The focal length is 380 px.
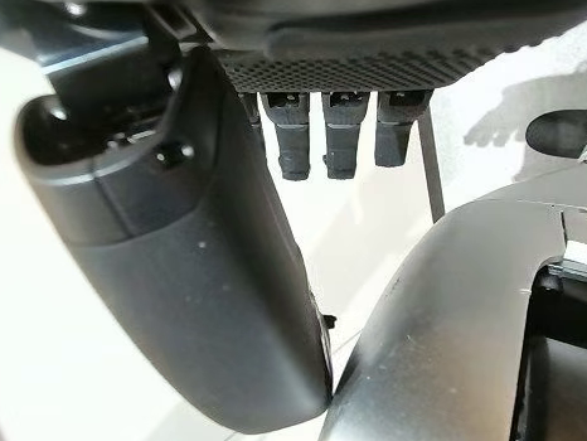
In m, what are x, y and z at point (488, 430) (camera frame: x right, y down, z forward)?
(0.041, 0.045, 0.078)

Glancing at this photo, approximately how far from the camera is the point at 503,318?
0.10 meters

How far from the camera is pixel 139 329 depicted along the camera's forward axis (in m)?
0.06

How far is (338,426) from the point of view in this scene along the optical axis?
0.09m

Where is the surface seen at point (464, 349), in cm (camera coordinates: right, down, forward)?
(4.4, 3.3, 9.5)

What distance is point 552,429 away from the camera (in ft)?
0.25

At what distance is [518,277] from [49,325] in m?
0.30

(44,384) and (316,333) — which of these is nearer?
(316,333)

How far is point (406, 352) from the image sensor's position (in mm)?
99

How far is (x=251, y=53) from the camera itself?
73 millimetres

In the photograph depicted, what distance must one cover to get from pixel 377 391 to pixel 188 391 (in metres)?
0.05

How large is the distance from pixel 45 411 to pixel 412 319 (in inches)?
11.34

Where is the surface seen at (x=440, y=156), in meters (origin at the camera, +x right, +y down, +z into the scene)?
(0.321, -0.139, 0.824)

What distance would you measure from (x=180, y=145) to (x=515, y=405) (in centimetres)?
8.9

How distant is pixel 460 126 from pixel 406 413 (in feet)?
2.62

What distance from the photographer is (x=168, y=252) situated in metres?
0.05

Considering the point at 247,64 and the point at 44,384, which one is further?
the point at 44,384

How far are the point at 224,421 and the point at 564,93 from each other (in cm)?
78.0

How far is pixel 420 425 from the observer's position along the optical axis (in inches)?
3.21

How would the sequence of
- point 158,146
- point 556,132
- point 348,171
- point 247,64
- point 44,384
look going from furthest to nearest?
point 556,132 → point 44,384 → point 348,171 → point 247,64 → point 158,146

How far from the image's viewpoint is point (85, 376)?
291 mm

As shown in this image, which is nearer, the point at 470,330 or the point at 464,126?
the point at 470,330

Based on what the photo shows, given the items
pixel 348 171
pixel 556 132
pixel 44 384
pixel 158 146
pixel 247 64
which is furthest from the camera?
pixel 556 132
